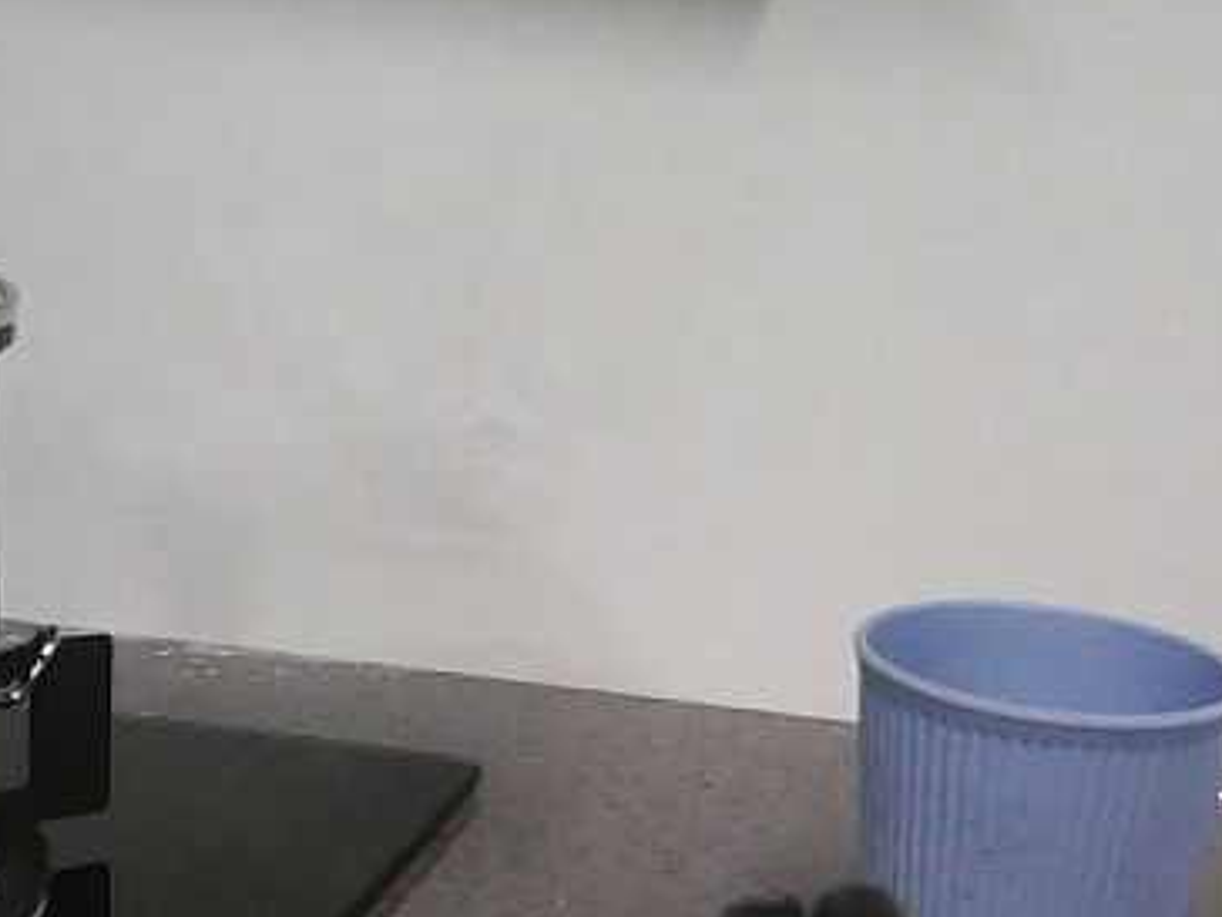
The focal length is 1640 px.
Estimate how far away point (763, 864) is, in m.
0.484
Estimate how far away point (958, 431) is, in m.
0.589
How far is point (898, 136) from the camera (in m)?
0.570
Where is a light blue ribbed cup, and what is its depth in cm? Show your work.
Location: (1045, 854)
Opposite edges: (862, 830), (1187, 912)
Apparent size = √((1187 - 862)² + (912 - 830)²) = 335 px
Physical size ≈ 6.8 cm
Depth = focal length × physical size / apparent size = 1640 × 6.8 / 335 = 33.3 cm
